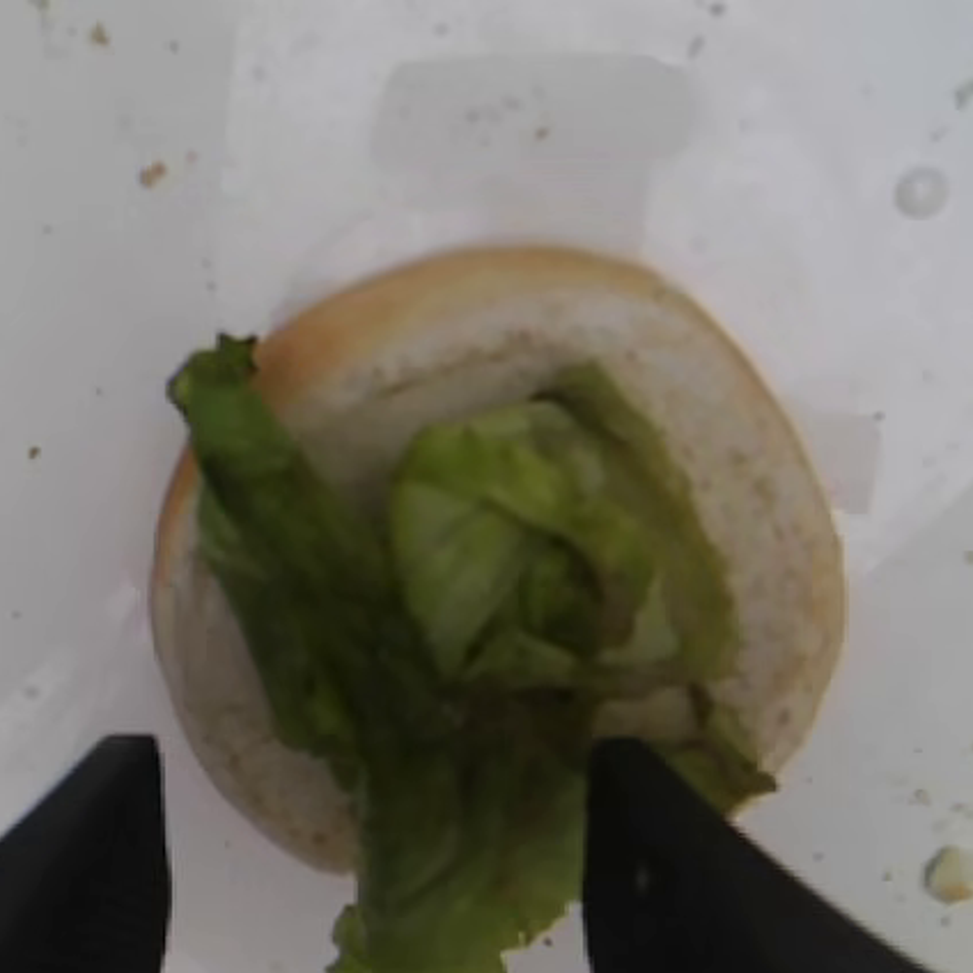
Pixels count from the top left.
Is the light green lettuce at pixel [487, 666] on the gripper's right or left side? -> Right!
